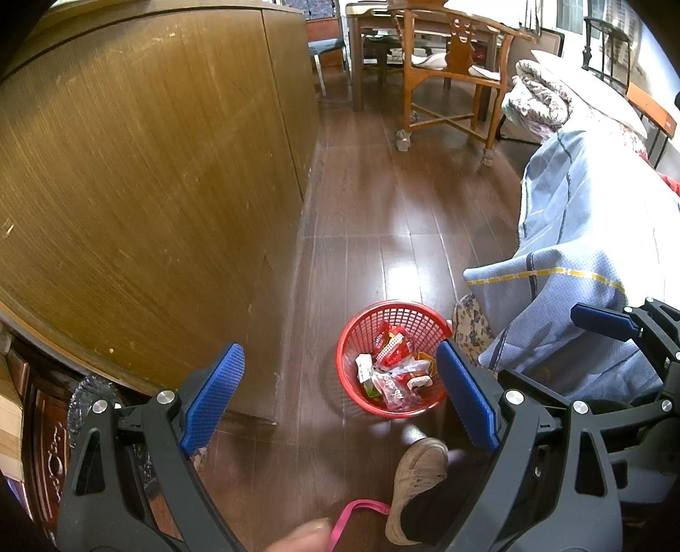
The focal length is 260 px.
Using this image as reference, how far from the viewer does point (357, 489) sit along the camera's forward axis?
41.6cm

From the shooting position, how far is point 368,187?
0.95 m

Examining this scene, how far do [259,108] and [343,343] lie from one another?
445mm

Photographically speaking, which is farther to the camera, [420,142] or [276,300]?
[420,142]

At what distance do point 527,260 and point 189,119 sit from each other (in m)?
0.36

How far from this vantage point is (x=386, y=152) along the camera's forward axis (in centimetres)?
110.2

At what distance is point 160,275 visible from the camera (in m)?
0.19

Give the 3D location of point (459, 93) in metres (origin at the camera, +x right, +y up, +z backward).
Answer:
(1.039, 1.591, -1.771)

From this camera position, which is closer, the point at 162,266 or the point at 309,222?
the point at 162,266

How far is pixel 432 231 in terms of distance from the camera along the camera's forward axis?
806mm

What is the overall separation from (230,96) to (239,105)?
0.106 ft

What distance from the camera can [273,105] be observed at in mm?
468

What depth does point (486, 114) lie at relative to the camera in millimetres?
1293

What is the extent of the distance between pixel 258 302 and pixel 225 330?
116mm

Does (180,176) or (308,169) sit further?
(308,169)

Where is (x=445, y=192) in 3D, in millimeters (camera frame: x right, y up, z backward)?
(392, 304, -916)

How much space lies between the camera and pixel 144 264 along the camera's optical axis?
170 mm
